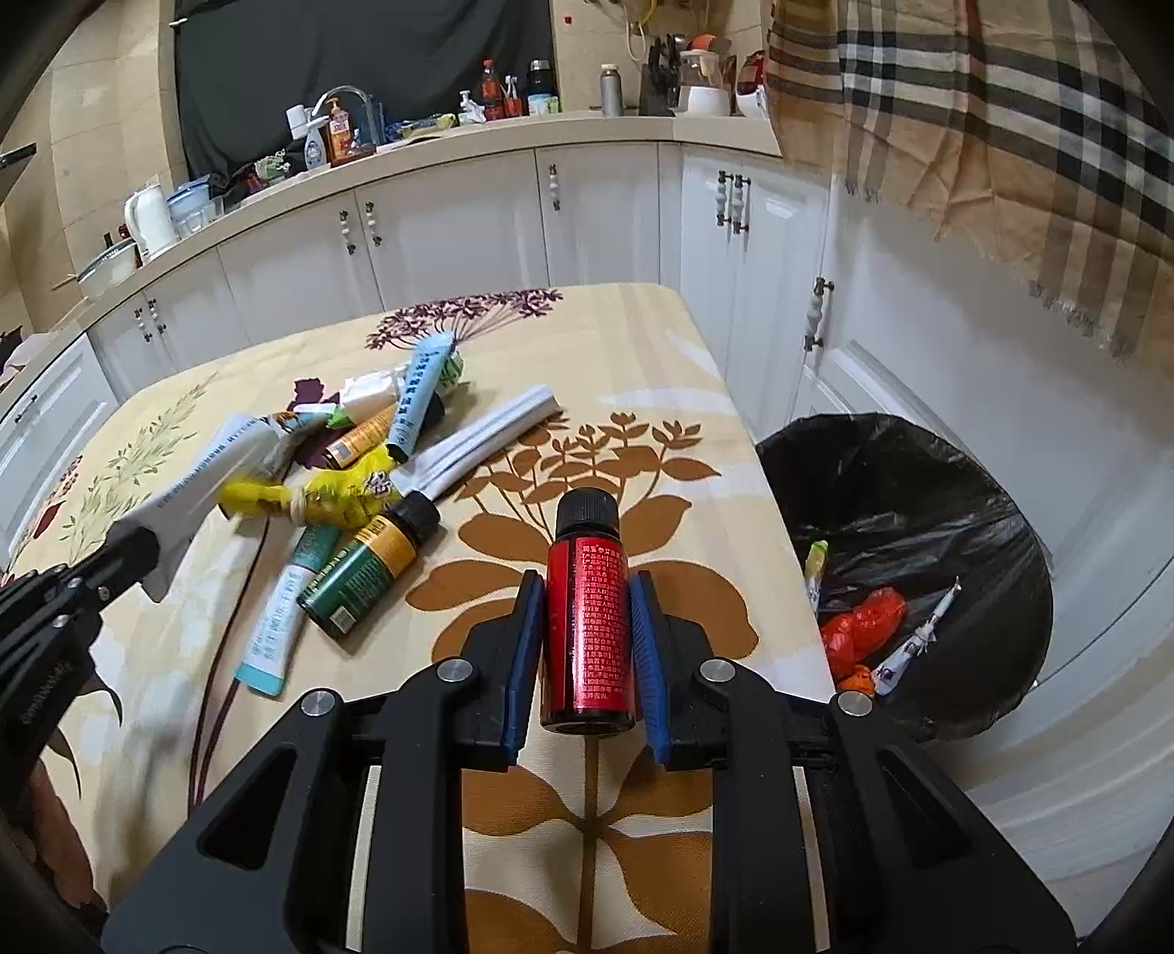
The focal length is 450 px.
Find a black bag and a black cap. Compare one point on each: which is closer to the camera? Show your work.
Black bag: at (907, 514), depth ≈ 34.0 cm
Black cap: at (585, 508), depth ≈ 13.2 cm
Comparison: 13.2 < 34.0
Closer: black cap
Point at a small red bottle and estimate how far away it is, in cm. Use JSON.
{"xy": [588, 690], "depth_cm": 9.4}
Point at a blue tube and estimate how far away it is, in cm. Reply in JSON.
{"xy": [430, 356], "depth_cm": 23.0}
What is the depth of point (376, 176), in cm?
78.2
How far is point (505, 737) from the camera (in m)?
0.066
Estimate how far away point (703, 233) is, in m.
0.900
